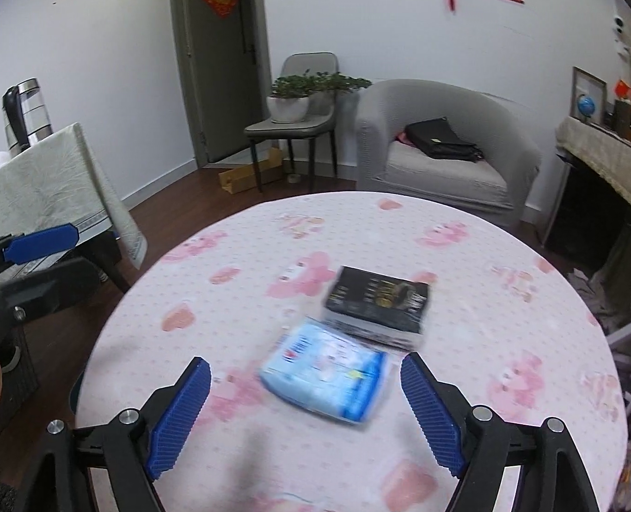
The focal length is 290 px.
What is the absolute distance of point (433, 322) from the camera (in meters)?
0.204

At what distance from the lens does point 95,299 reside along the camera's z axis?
997mm

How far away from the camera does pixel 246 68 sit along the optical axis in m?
2.288

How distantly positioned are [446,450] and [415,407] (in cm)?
3.0

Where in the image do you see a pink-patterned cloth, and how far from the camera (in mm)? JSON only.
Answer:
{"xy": [468, 246], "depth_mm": 284}

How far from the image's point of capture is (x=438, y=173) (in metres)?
0.919

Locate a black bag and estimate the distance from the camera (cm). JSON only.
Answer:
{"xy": [440, 140], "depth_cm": 105.9}

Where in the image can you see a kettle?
(26, 112)

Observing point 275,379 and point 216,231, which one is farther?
point 216,231

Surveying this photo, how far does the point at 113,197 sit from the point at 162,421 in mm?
703

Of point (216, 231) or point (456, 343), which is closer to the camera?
point (456, 343)

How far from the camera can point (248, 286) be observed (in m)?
0.248

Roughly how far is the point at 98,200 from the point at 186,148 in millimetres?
1863

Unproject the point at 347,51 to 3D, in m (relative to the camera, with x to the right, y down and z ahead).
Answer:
(0.189, -1.159, 1.284)

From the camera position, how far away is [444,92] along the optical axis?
114.0 centimetres

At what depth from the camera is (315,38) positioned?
130.2cm

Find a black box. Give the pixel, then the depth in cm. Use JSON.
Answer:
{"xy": [377, 306], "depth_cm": 18.9}

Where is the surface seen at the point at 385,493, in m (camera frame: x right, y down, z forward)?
(0.040, 0.126, 0.109)

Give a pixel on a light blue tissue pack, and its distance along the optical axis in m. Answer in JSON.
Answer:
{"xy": [324, 375], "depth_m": 0.154}

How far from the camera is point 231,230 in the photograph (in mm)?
328

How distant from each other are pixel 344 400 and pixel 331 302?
71 mm

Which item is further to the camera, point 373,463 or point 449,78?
point 449,78
